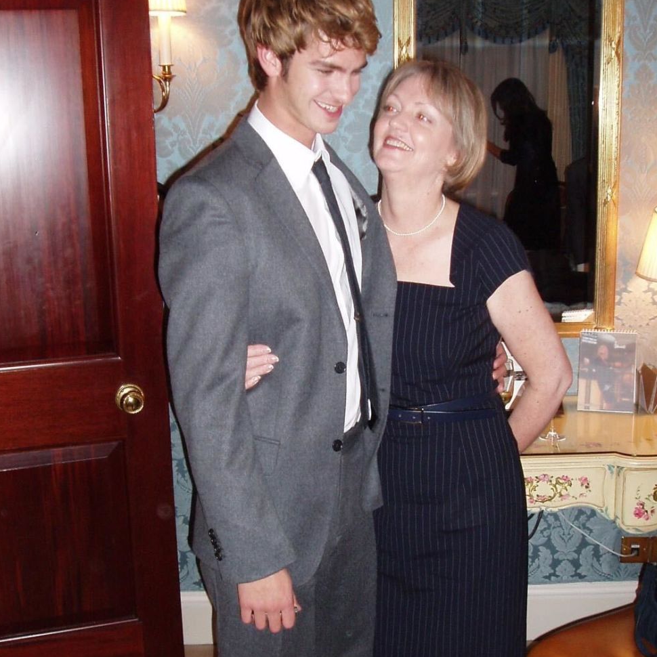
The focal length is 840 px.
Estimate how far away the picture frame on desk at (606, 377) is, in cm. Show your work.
Endpoints: (606, 331), (606, 412)
Physical size ≈ 24.9 cm
Apparent size = 412 - 331 = 81 px
Depth = focal length * physical size / apparent size = 840 * 24.9 / 81 = 258.2 cm
